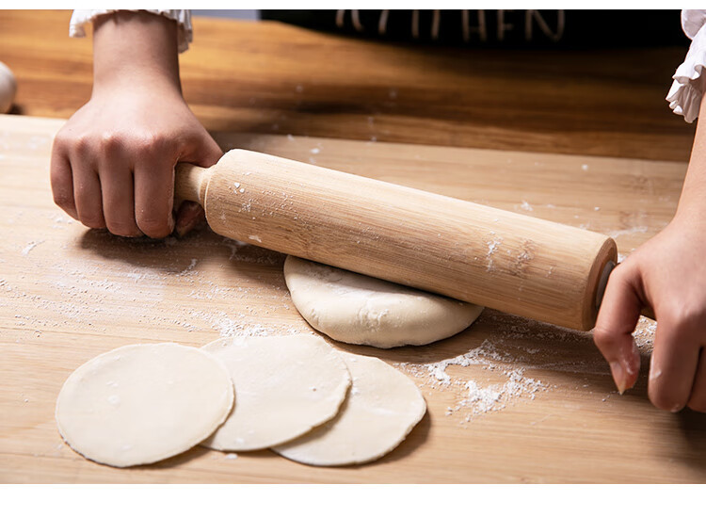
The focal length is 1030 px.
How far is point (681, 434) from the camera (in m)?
0.565
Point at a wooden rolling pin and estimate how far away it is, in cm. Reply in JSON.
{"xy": [405, 236], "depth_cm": 61.0}
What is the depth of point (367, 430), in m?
0.555
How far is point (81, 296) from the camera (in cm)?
64.3
